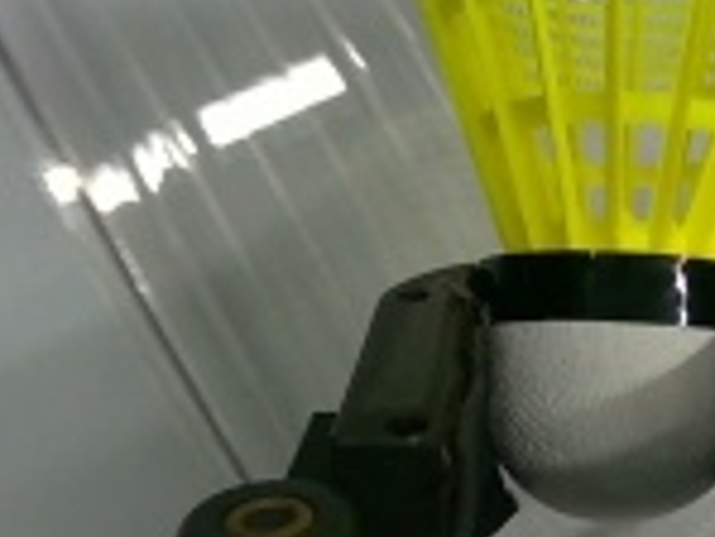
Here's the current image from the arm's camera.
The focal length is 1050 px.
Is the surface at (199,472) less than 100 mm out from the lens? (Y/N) N
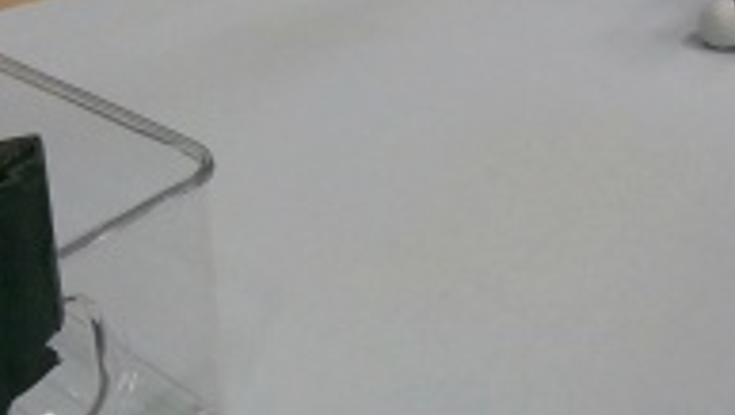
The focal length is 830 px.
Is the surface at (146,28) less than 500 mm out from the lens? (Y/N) Y
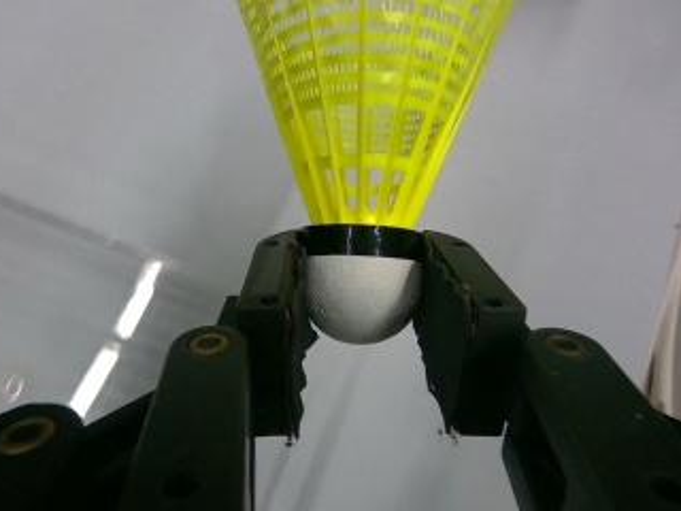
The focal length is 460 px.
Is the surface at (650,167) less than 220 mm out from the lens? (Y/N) N
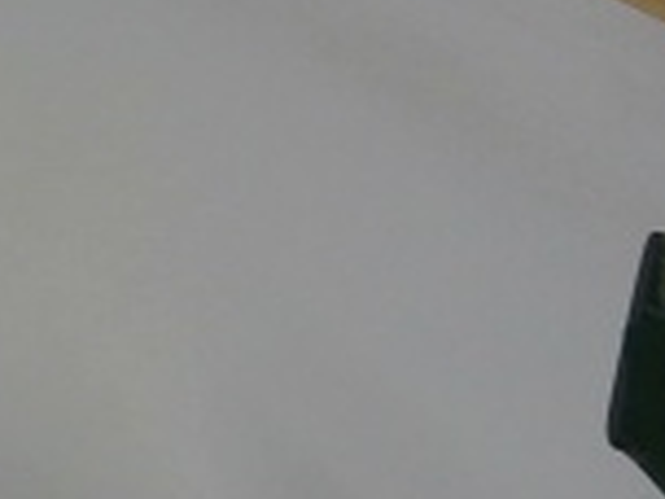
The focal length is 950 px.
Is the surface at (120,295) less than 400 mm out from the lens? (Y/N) Y
